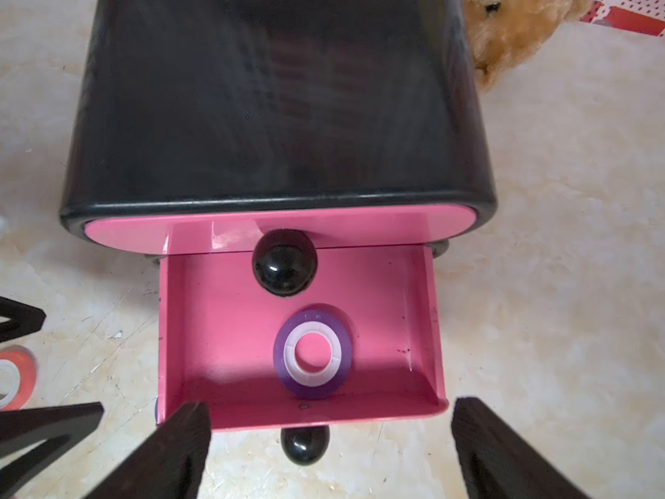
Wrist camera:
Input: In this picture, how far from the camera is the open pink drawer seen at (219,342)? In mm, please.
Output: Around 216 millimeters.
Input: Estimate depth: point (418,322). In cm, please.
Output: Around 21.4 centimeters.
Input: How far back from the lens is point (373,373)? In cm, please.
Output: Around 21.7 centimeters.
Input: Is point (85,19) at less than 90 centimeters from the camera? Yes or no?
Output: Yes.
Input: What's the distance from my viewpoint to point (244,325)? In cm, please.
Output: Around 21.9 centimeters.
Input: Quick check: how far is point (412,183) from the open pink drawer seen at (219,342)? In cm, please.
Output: Around 17.0 centimeters.
